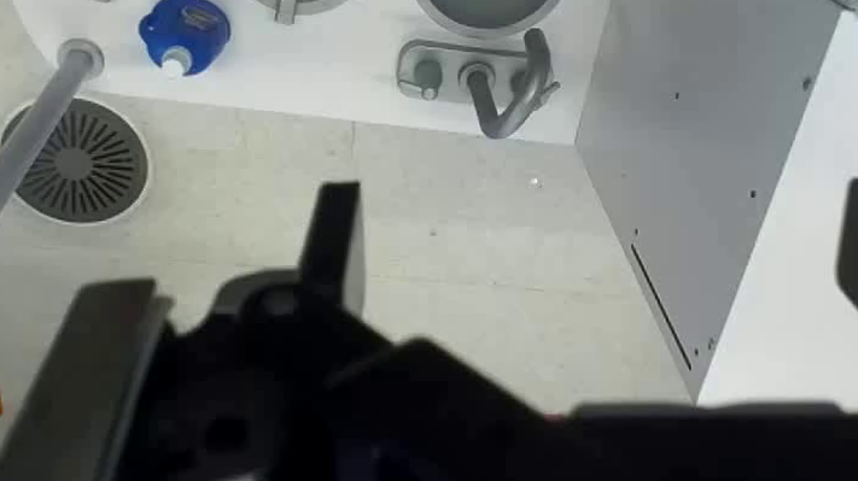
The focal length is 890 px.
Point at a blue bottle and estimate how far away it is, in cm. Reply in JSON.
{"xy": [187, 28], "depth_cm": 80.8}
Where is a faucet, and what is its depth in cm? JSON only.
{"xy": [530, 82], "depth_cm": 75.3}
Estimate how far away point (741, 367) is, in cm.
56.8
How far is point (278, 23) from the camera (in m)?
0.857
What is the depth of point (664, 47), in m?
0.703
